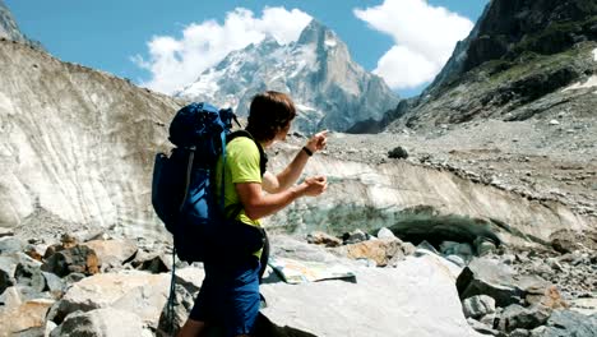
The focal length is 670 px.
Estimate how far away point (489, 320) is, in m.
9.008
